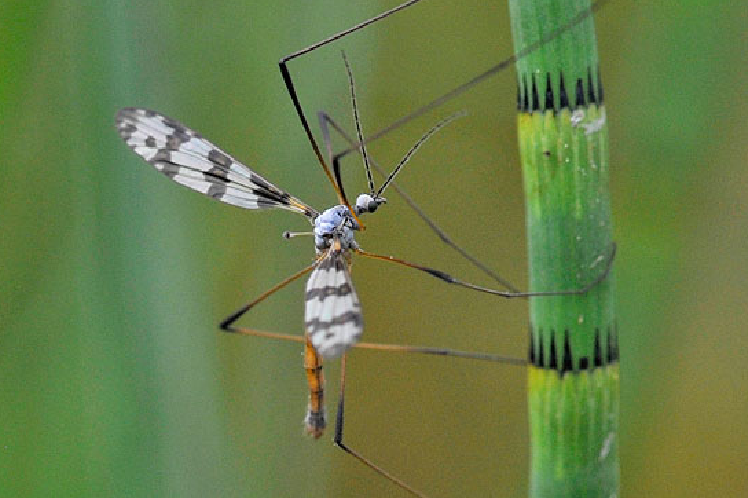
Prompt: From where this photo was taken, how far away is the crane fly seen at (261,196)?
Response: From the lens, the crane fly seen at (261,196) is about 5.9 centimeters away.

